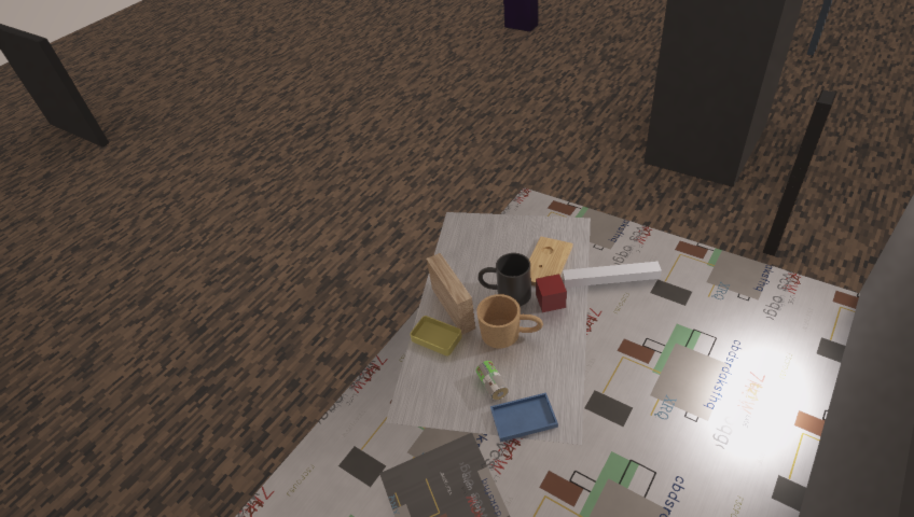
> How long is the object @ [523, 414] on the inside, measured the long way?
9.1 cm
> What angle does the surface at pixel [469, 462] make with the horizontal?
13 deg
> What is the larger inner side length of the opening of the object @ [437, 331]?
8.1 cm
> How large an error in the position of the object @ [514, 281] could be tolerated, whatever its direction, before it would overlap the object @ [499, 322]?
2.8 cm
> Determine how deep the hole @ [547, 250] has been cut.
0.6 cm
